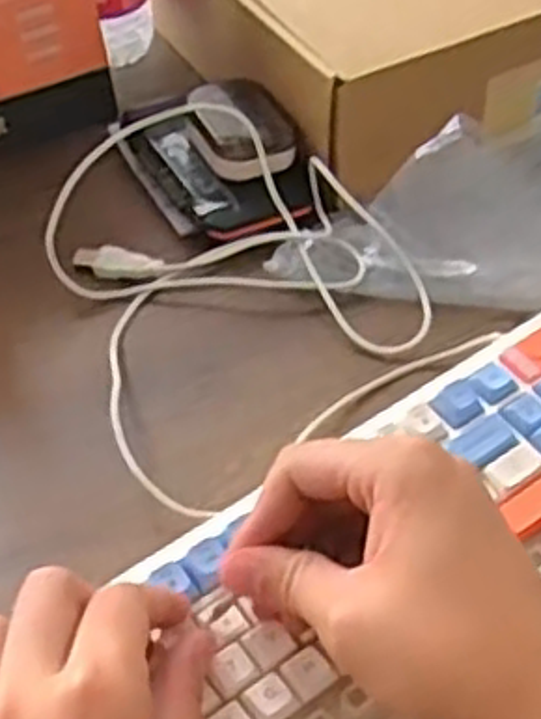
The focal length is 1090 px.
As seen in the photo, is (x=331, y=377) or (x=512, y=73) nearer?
(x=331, y=377)

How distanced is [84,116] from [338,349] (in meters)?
0.240

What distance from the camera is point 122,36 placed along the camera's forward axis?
30.77 inches

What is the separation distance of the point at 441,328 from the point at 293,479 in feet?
0.661

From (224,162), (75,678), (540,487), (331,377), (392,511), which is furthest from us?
(224,162)

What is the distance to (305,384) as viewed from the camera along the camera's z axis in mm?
566

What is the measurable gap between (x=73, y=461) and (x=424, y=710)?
9.54 inches

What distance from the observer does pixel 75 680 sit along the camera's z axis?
0.327m

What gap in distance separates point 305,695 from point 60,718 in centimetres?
12.2

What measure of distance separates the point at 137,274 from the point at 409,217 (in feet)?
0.498

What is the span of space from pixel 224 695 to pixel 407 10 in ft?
1.407

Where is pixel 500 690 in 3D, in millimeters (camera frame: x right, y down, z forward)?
(74, 106, 340)

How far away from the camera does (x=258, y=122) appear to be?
2.139 feet

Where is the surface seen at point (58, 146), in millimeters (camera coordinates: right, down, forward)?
(-129, -130, 686)

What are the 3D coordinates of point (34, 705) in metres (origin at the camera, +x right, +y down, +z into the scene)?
(-0.071, 0.104, 0.327)

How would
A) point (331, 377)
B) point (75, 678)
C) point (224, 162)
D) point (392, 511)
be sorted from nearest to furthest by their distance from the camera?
point (75, 678) < point (392, 511) < point (331, 377) < point (224, 162)

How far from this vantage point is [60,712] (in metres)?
0.322

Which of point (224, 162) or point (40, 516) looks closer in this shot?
point (40, 516)

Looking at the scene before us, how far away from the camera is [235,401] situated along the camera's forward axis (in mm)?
559

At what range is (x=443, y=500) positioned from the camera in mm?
365

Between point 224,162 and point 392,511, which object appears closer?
point 392,511

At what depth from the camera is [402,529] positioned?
36.5 cm

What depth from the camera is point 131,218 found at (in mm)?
648
